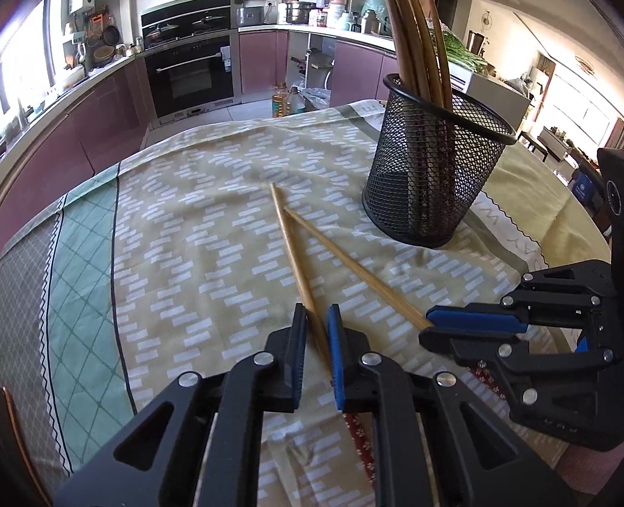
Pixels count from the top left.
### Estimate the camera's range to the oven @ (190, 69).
The camera is 143cm from the oven @ (190, 69).

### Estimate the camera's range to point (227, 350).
The camera is 11cm from point (227, 350).

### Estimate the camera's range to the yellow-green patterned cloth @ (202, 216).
The camera is 16cm from the yellow-green patterned cloth @ (202, 216).

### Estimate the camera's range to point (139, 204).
The camera is 17cm from point (139, 204).

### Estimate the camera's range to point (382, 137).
The camera is 14cm from point (382, 137).

